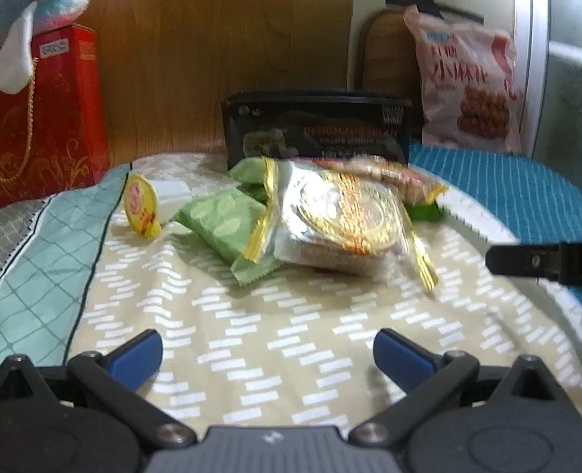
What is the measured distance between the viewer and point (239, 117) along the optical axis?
0.301m

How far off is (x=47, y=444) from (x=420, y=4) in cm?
62.1

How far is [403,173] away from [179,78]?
0.318 meters

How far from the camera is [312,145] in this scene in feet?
1.065

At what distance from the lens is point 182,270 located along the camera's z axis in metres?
0.195

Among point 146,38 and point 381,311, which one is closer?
point 381,311

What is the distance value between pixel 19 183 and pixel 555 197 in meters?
0.639

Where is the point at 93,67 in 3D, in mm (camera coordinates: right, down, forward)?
(-237, -211, 321)

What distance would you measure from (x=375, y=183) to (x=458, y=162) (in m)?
0.238

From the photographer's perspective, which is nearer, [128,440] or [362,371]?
[128,440]

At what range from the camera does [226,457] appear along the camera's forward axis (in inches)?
1.95

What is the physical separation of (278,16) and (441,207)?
12.80 inches

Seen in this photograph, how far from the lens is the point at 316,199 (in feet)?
0.639

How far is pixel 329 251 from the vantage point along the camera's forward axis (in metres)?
0.179

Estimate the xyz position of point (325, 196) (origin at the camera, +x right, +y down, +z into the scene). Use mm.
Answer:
(21, -24, 198)

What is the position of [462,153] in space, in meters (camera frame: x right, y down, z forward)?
(0.241, -0.117, 0.416)

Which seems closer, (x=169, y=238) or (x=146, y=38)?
(x=169, y=238)

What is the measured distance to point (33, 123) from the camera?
268mm

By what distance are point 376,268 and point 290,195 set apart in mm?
65

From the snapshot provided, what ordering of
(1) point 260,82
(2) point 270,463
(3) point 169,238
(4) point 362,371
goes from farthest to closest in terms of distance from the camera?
(1) point 260,82
(3) point 169,238
(4) point 362,371
(2) point 270,463

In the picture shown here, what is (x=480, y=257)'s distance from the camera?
8.56 inches

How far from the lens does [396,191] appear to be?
224 millimetres

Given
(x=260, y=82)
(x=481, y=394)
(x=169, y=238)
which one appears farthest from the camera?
(x=260, y=82)
